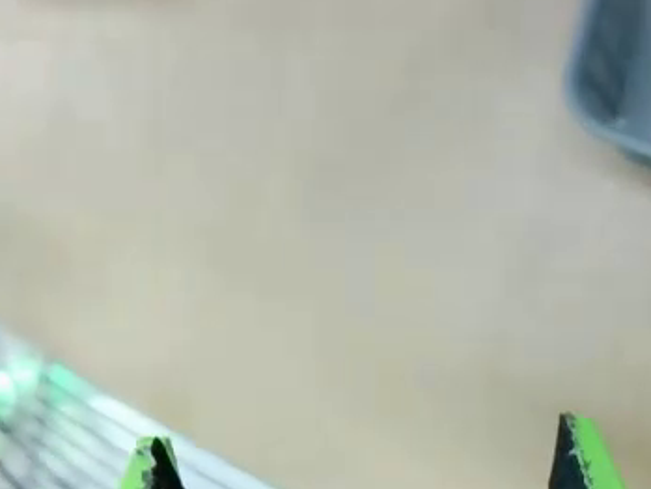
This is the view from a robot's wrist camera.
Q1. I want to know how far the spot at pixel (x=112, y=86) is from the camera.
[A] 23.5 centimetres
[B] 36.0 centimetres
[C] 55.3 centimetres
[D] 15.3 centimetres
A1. C

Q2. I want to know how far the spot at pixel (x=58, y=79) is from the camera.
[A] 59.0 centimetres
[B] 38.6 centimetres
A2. A

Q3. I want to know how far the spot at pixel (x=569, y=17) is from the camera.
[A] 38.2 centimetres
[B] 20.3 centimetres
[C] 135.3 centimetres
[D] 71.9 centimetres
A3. A

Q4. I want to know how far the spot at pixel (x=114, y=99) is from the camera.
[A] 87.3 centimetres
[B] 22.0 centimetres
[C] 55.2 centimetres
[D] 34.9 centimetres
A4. C

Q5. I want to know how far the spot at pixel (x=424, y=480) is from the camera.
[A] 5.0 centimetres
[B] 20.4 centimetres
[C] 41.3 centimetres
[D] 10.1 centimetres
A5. C

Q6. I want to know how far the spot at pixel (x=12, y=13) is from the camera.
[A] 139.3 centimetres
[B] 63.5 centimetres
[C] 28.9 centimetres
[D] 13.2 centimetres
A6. B

